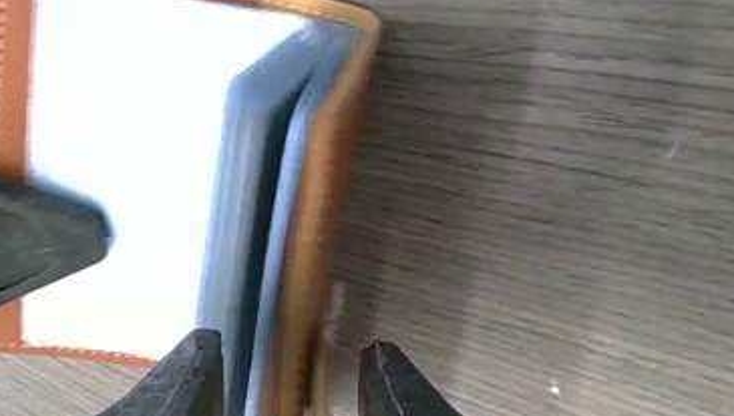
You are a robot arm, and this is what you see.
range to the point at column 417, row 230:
20 centimetres
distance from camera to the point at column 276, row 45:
18 centimetres
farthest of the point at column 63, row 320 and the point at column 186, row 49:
the point at column 63, row 320
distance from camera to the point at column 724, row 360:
16 centimetres
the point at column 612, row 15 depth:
16 centimetres
